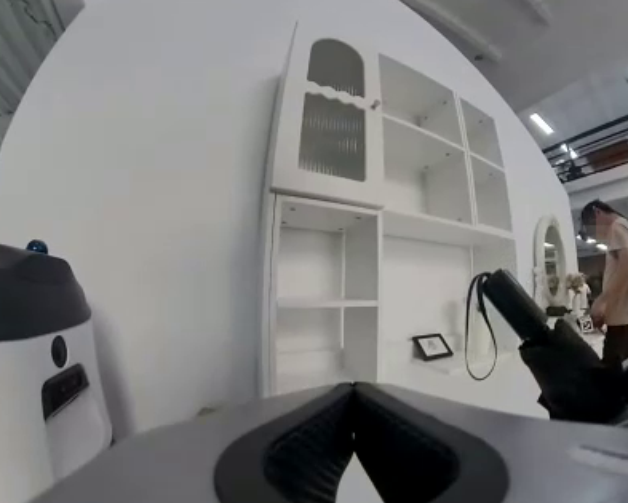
Out of the spot at pixel 195,141 and the spot at pixel 568,157, the one further from the camera is the spot at pixel 568,157.
Relative to the camera, the spot at pixel 552,181 is deeper than the spot at pixel 318,222 by 911 mm.
The spot at pixel 314,310 lies at a distance from the spot at pixel 195,141 of about 696 mm.
The depth of the spot at pixel 438,350 minus the depth of the spot at pixel 296,106 comes out to 235 mm.
